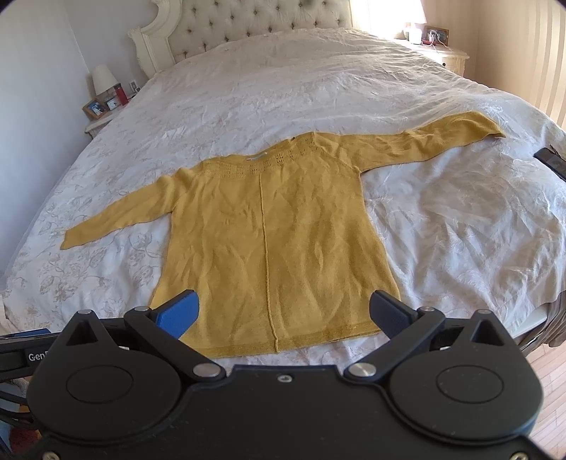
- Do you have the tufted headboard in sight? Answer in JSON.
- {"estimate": true}
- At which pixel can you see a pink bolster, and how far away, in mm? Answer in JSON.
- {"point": null, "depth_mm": null}
